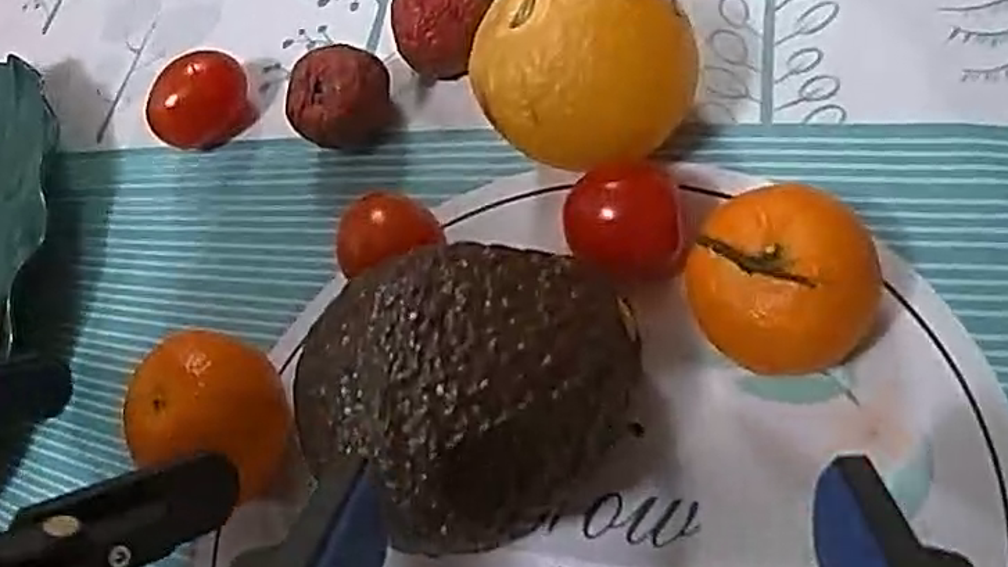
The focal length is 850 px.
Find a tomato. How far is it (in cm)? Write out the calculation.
Pixel: (623, 211)
Edges: (563, 221), (684, 221)
Span in pixels = 684 - 563 = 121 px
True span ≈ 2.7 cm
Distance = focal length * true span / span in pixels = 850 * 2.7 / 121 = 19.0 cm
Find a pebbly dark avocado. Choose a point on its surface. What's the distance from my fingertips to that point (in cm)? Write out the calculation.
Where the fingertips would meet: at (606, 482), depth ≈ 12.9 cm
Pebbly dark avocado: at (484, 373), depth ≈ 14.1 cm
Forward = object depth - fingertip depth = 14.1 - 12.9 = 1.2 cm
Right of the fingertips ≈ -2.1 cm
Down from the fingertips ≈ -1.5 cm
Distance = sqrt(forward^2 + right^2 + down^2) = sqrt(1.2^2 + (-2.1)^2 + (-1.5)^2) = 2.8 cm
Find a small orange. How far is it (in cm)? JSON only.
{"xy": [785, 273], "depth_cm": 15.4}
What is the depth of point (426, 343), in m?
0.144
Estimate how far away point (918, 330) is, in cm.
17.6
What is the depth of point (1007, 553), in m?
0.149
